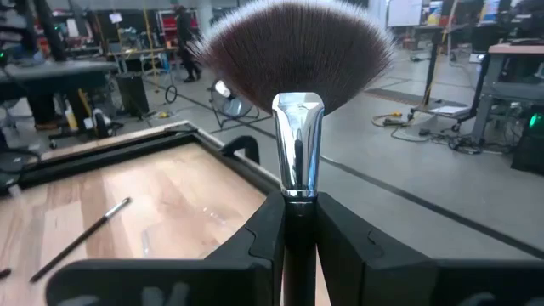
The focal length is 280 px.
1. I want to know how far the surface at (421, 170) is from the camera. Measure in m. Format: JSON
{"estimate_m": 2.107}
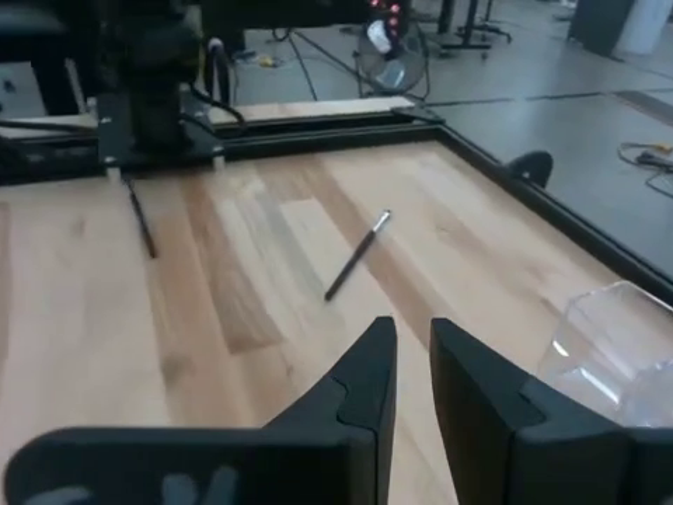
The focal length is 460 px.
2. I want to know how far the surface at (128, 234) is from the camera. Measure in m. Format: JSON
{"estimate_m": 0.416}
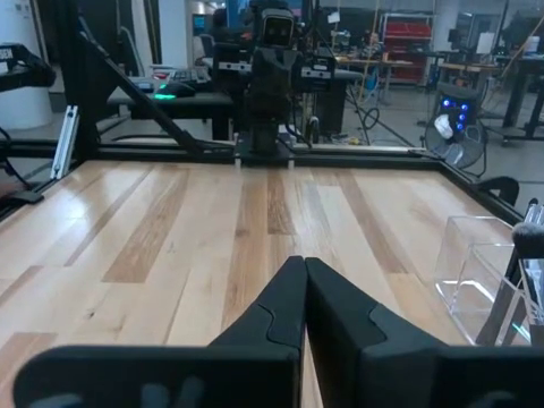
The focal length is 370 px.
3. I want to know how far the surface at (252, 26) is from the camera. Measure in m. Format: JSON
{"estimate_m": 0.591}
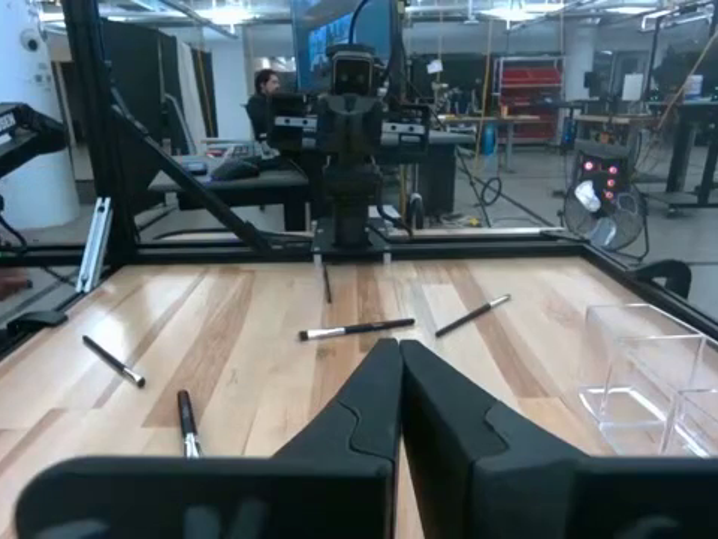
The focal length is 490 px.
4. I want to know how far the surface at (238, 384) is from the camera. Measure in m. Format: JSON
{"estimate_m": 0.439}
